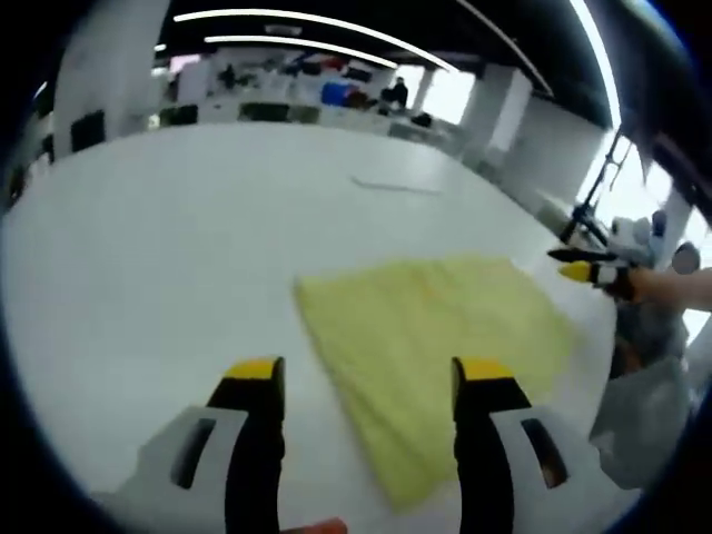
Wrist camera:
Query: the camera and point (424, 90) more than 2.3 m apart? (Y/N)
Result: Y
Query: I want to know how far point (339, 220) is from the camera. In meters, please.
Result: About 0.332 m
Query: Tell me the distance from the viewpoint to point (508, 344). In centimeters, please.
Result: About 22.7 cm
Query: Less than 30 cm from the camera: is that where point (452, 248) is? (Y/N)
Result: N
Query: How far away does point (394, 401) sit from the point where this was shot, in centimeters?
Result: About 15.2 cm
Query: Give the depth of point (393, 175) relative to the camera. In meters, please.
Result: About 0.564 m
